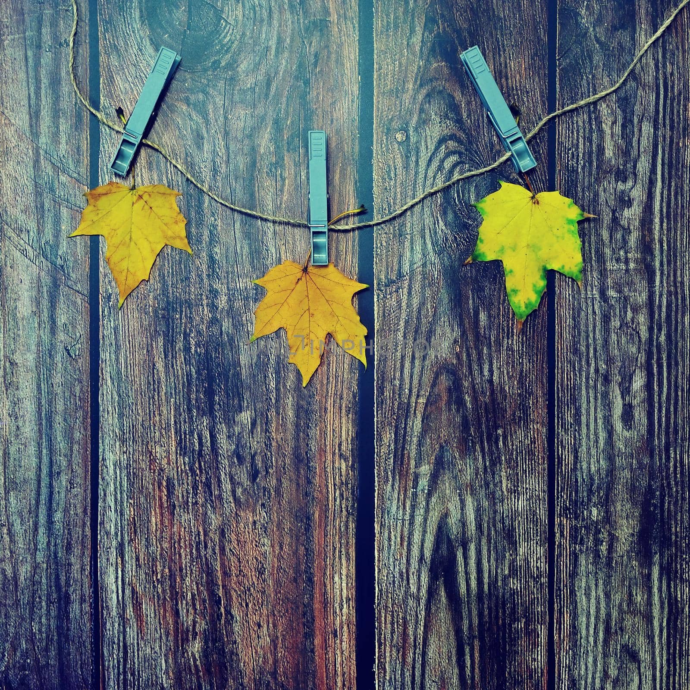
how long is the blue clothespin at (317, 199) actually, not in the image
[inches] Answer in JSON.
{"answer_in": 2.9}
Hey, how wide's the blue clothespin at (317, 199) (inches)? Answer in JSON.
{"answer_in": 0.4}
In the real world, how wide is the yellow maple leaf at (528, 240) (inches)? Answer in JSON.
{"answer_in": 2.7}
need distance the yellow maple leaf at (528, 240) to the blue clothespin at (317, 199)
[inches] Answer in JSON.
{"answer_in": 4.7}
